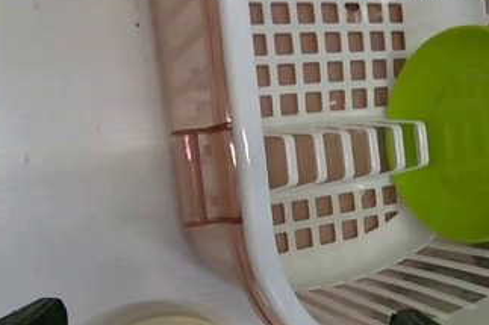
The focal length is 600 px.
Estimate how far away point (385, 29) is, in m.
0.479
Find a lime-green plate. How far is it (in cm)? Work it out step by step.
Position in the image: (476, 85)
Edges: (464, 26), (485, 241)
Apparent size = √((485 − 464)² + (241 − 26)²) = 216 px
Real size ≈ 14.8 cm
Depth = focal length × real size ÷ apparent size = 600 × 14.8 ÷ 216 = 41.1 cm
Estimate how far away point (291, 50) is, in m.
0.443
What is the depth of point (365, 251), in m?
0.485
